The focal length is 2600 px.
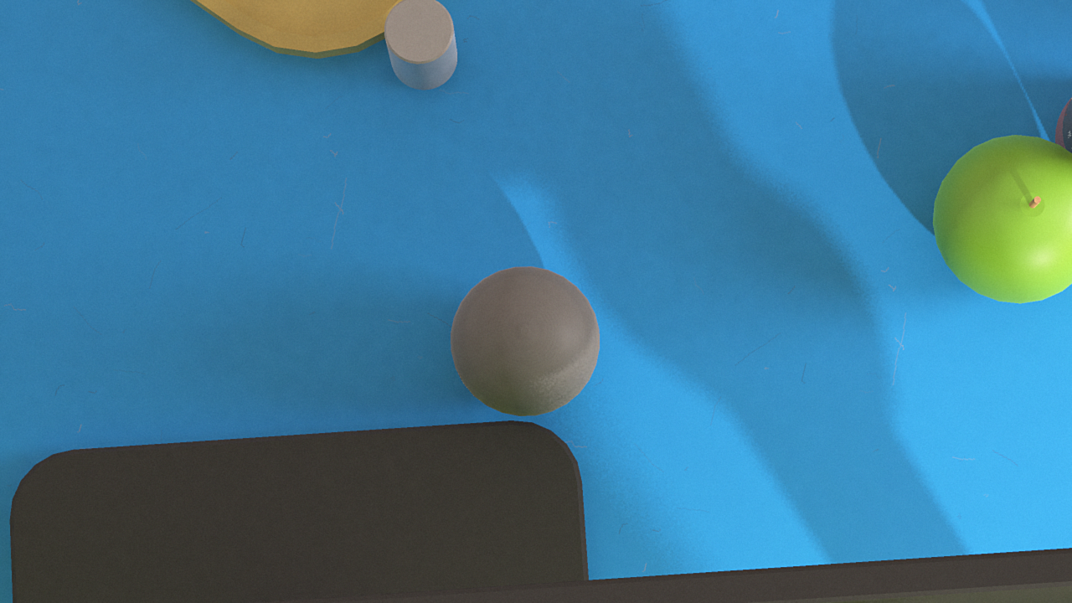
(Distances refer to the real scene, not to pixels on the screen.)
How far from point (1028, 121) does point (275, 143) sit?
297 millimetres

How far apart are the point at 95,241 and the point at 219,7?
0.104m

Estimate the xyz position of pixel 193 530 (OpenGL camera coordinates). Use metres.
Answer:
(-0.131, -0.088, -0.995)

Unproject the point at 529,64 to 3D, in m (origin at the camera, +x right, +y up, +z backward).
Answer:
(-0.002, 0.094, -1.032)

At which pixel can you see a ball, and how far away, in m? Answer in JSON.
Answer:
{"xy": [525, 341], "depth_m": 0.958}

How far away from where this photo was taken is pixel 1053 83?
1.030 meters

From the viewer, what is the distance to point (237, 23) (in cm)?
102.4

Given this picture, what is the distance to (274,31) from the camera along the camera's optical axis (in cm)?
102.3

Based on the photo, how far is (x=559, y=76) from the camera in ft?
3.382

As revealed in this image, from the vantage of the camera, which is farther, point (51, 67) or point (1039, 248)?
point (51, 67)

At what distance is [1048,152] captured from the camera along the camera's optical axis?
0.973 metres

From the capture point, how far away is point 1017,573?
1.836ft

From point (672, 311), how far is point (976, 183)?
13.0 centimetres

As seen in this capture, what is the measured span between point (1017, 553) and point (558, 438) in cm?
45.0

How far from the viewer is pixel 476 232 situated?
1.022 meters

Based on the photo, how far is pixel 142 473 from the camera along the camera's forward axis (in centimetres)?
99.8
